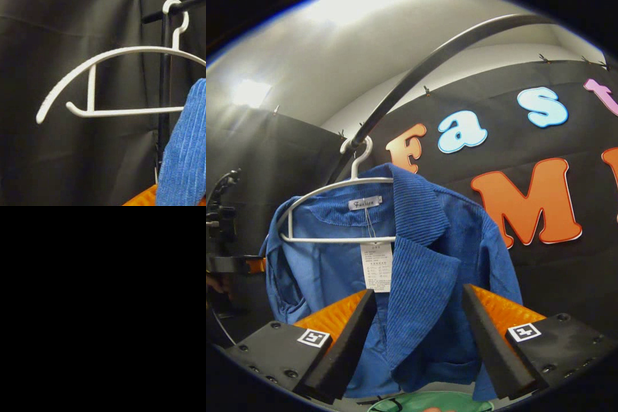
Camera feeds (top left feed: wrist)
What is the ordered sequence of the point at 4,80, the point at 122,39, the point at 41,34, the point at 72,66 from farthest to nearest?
the point at 122,39, the point at 72,66, the point at 41,34, the point at 4,80

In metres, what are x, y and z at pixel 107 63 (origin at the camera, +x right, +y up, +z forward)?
(0.011, 0.145, 0.730)

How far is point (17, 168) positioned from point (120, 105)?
421mm

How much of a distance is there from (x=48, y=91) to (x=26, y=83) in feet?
0.226

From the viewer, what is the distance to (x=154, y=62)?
32.51 inches

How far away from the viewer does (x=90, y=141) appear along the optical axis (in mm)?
686

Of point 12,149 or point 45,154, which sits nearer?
point 12,149

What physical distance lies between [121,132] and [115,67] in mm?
260

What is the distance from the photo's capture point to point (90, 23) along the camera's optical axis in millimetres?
686

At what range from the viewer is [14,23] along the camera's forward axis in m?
0.485

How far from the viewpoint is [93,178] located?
0.681 metres

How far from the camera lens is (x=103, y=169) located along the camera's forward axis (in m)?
0.713

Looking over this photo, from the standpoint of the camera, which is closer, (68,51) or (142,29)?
(68,51)

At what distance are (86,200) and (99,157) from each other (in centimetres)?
16.8

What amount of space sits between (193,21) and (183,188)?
73.5cm

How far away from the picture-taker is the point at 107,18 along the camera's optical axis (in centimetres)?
74.7

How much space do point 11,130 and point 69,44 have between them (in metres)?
0.314

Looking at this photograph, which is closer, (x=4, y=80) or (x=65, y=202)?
(x=4, y=80)

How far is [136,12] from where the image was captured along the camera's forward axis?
2.881 feet

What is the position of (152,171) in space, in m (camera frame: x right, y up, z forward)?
(0.191, -0.334, 0.905)

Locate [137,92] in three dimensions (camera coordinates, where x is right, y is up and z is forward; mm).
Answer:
(130, 45, 844)

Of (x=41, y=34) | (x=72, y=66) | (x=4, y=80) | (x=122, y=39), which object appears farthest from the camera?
(x=122, y=39)

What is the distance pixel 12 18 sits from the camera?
47.7cm
